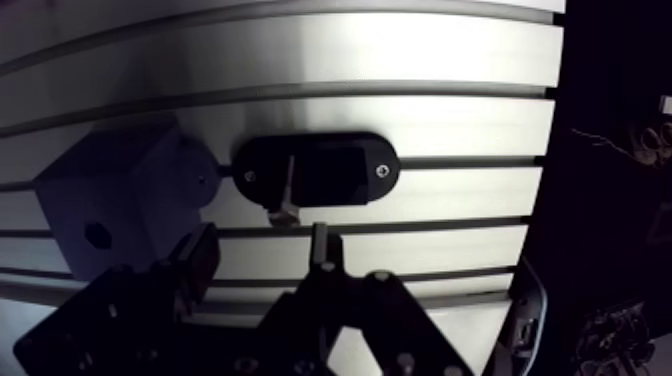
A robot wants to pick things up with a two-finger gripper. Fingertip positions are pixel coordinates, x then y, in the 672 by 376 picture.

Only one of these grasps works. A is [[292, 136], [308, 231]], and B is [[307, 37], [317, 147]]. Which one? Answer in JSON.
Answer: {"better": "A", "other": "misses"}

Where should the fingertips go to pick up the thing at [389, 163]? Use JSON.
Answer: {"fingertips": [[325, 130], [326, 223]]}

